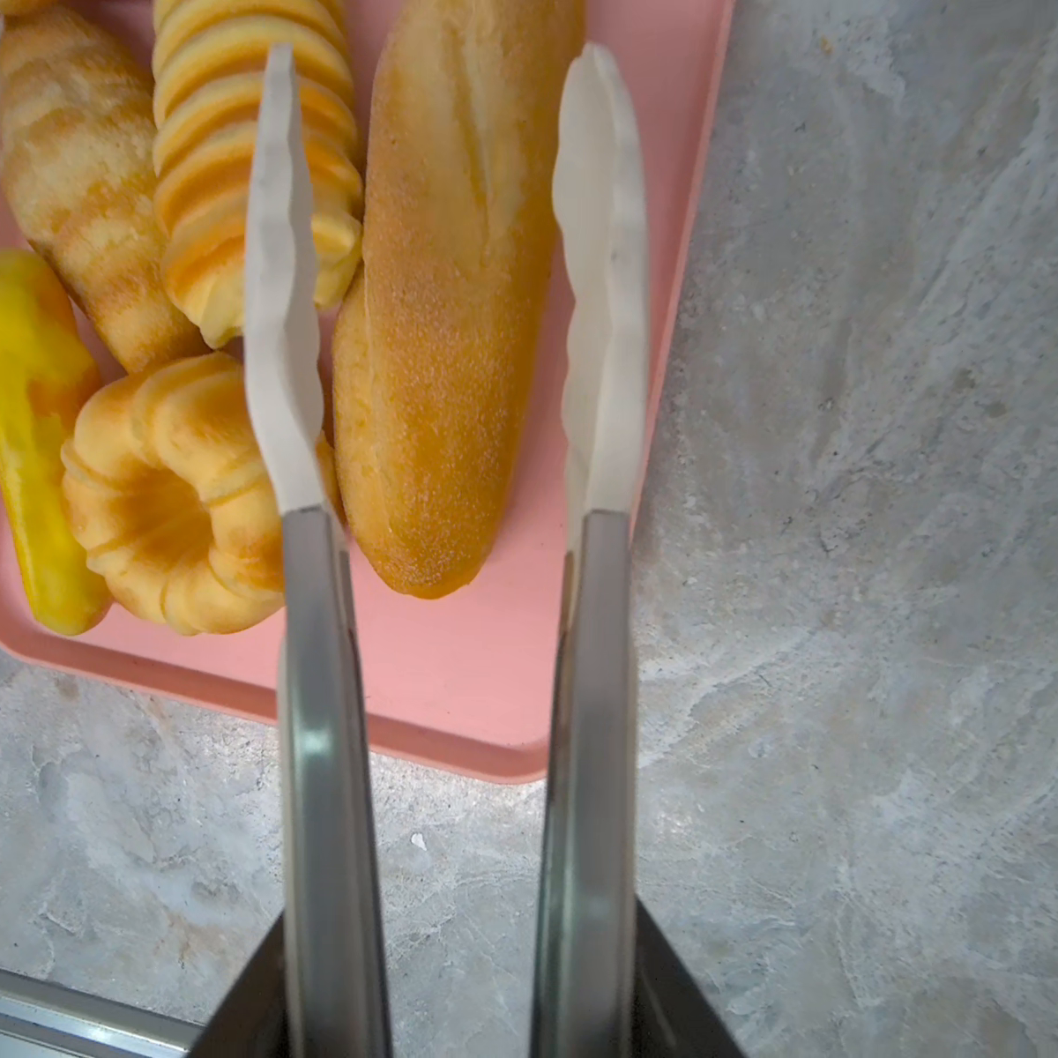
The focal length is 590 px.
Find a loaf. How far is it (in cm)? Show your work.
Location: (441, 320)
Opposite edges: (360, 276), (545, 306)
Span in the image = √((545 − 360)² + (306 − 276)²) = 187 px
True span ≈ 5.6 cm
Depth = focal length × true span ÷ span in the image = 590 × 5.6 ÷ 187 = 17.7 cm
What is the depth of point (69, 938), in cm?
27.9
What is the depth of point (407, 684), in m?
0.236
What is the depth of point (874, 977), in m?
0.216
